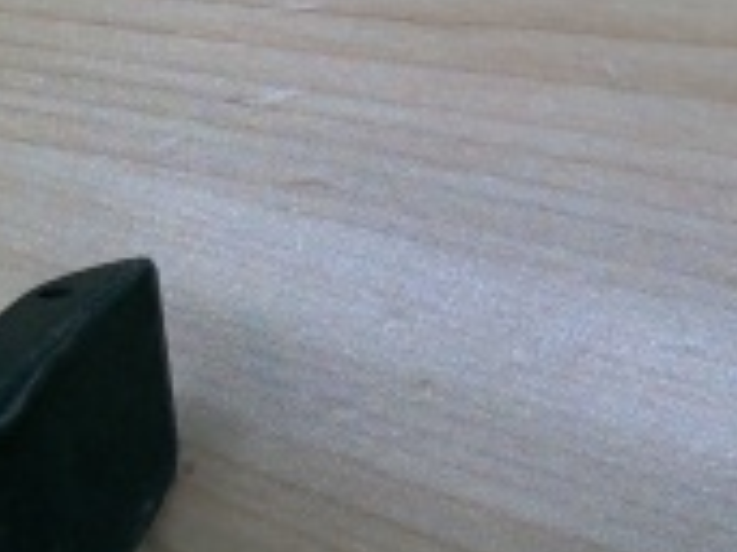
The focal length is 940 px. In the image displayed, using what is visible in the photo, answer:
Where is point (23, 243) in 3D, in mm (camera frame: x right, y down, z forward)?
(-41, -4, 118)

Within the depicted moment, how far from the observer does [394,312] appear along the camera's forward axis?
10.8 cm

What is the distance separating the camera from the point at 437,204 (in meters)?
0.114

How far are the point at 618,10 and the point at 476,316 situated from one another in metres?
0.049

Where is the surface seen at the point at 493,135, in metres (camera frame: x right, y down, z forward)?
(0.016, -0.018, 0.117)

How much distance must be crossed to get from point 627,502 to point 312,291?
43 millimetres

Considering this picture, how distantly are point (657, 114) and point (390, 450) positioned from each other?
0.178 feet

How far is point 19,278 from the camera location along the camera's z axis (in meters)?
0.116

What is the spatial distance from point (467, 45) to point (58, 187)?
5.5cm

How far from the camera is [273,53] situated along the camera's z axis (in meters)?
0.127

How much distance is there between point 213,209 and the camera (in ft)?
0.384

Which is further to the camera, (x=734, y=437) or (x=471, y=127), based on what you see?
(x=471, y=127)

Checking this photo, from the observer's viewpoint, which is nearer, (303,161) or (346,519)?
(346,519)

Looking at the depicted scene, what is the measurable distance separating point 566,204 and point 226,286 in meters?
0.041

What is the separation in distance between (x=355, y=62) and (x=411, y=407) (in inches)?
1.90

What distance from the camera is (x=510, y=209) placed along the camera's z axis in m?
0.112

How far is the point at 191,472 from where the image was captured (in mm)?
103

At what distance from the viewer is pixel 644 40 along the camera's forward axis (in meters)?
0.121

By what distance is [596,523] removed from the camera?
0.095m

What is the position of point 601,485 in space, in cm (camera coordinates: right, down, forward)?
(2.5, 2.2, 9.6)
